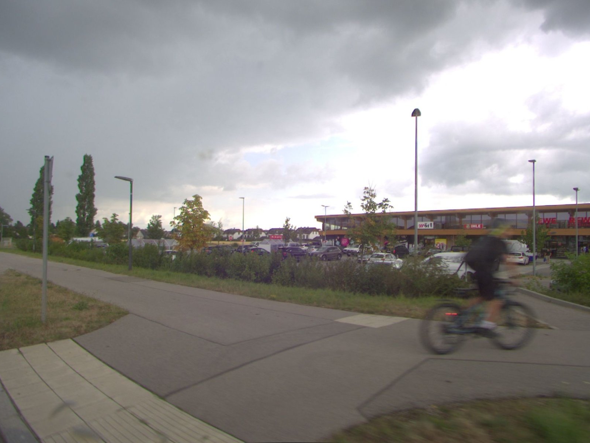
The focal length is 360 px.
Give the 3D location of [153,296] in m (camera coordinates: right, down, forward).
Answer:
(-3.40, 1.76, 8.69)

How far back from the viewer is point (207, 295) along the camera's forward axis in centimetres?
935

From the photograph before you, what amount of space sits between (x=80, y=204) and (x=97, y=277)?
2564 inches

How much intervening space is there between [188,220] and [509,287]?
21091 mm

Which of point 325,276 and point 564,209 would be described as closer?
point 325,276

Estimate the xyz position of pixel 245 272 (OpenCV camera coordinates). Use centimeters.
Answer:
(-194, 195, 1423)

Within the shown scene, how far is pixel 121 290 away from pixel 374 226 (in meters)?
9.27

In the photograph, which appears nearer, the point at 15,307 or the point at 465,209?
the point at 15,307

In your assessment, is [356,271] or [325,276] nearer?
[356,271]

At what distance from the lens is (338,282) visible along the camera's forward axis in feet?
39.1

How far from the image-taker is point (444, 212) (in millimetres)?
70525

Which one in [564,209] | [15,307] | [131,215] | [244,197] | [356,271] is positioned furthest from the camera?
[564,209]

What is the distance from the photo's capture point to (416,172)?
54.6 ft

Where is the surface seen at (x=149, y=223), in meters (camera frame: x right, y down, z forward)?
(-31.78, 0.47, 79.09)

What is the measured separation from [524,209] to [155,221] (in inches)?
2832

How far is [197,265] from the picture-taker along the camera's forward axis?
1861 cm

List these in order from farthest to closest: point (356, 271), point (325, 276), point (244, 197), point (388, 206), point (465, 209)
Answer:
point (465, 209) → point (244, 197) → point (388, 206) → point (325, 276) → point (356, 271)

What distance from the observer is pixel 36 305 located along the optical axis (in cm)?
718

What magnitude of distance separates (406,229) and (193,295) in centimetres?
6467

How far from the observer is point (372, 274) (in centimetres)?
1216

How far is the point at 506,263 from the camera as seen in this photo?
416 centimetres

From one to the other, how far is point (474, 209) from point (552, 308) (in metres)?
64.4

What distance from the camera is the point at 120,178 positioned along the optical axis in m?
15.8
